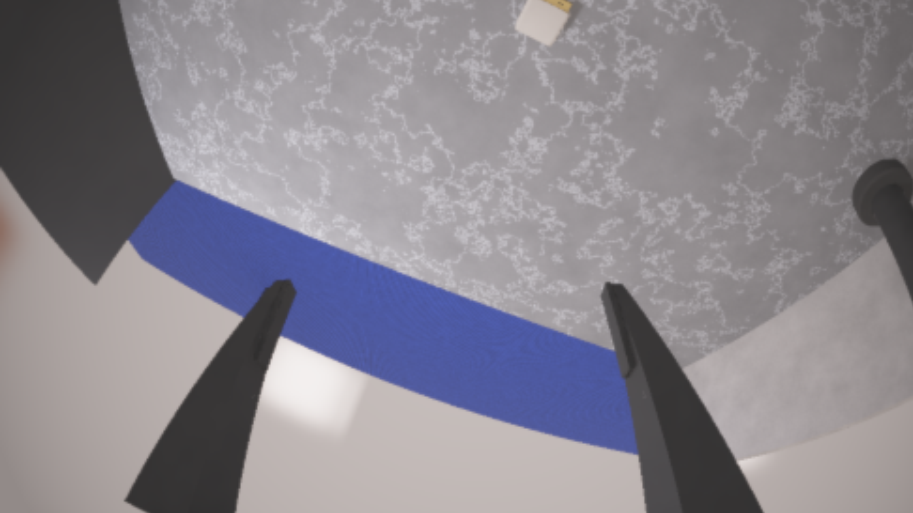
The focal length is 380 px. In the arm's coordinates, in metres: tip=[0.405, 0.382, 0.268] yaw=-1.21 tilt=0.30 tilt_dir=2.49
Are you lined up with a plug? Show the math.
Plug: pixel (543, 15)
Where the gripper would land: (546, 28)
Offset right in the image ≈ -0.003 m
Offset up in the image ≈ 0.011 m
Image right, in the arm's axes = (cos(yaw), sin(yaw)) = (cos(-1.21), sin(-1.21)) = (0.353, -0.936)
Image up, in the arm's axes = (-sin(yaw), cos(yaw)) = (0.936, 0.353)
Move = offset right · image right + offset up · image up = -0.003 · (0.353, -0.936) + 0.011 · (0.936, 0.353) = (0.009, 0.007) m
Goal = tip + move = (0.405, 0.382) + (0.009, 0.007) = (0.414, 0.389) m
Length of the move = √(0.009² + 0.007²) = 0.011 m
Lined up (within 0.02 m)? 0.011 < 0.02, so yes
